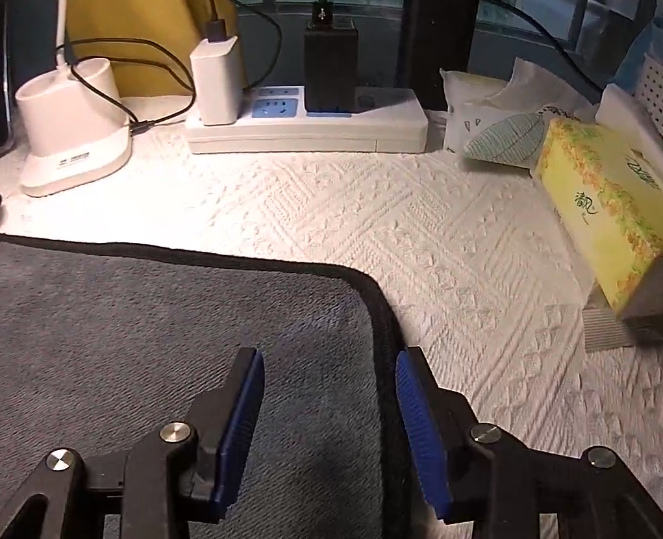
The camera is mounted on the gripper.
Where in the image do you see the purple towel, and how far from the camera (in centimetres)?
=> Can't see any purple towel.
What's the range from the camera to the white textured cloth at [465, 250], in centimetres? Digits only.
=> 23.3
